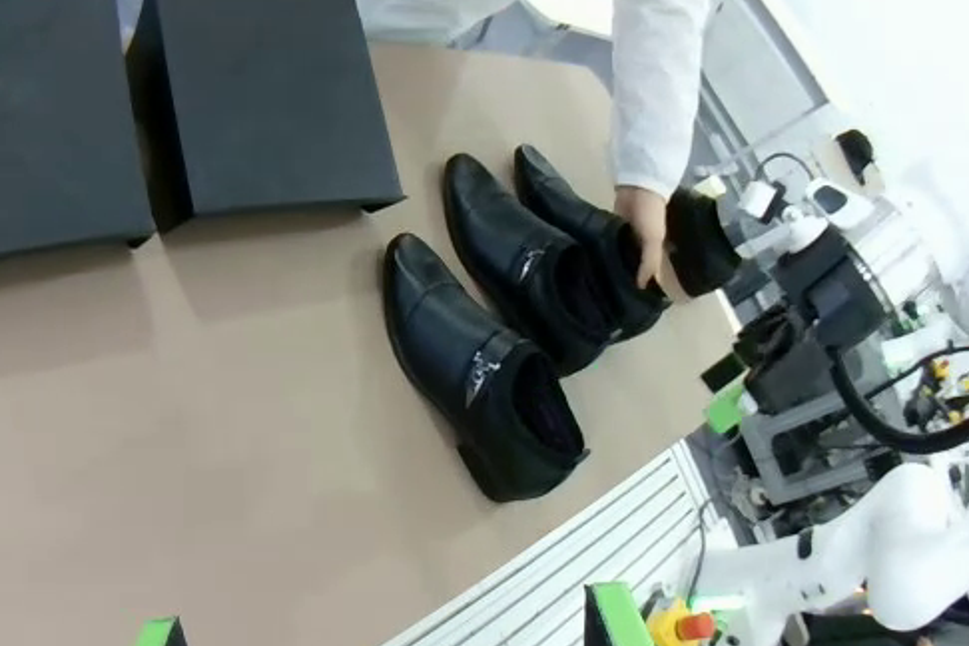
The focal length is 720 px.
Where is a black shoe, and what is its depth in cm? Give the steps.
Pixel: (483, 375)
Endpoints: (394, 239), (554, 485)
Size in pixels = √((554 − 394)² + (485 − 239)²) = 293 px
True size ≈ 26.9 cm
Depth = focal length × true size ÷ size in pixels = 720 × 26.9 ÷ 293 = 66.1 cm
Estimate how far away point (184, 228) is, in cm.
57.5
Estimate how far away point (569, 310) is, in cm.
72.0
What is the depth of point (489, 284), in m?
0.743
